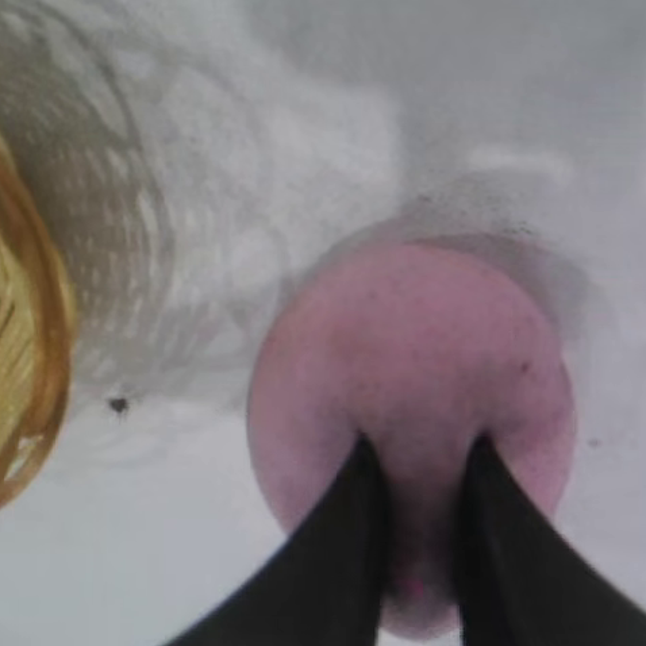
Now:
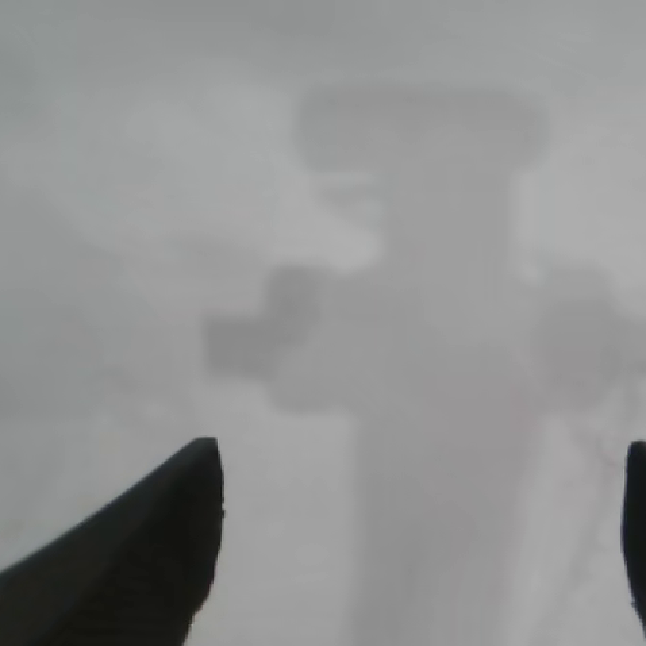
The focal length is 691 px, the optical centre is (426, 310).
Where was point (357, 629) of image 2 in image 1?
out of view
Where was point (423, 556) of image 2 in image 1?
out of view
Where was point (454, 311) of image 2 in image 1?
out of view
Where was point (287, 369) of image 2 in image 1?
out of view
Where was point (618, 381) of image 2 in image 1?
out of view
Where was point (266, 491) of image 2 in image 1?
out of view
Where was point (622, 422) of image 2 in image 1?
out of view
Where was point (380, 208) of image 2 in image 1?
out of view
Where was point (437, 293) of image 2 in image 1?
out of view
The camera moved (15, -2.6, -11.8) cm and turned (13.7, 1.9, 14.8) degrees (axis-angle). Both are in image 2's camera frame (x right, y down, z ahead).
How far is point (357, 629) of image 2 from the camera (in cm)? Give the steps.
In image 1: out of view, so can't triangulate
Depth by eye: about 27.5 cm
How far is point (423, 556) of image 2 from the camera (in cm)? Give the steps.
In image 1: out of view, so can't triangulate
Depth by eye: about 28.0 cm
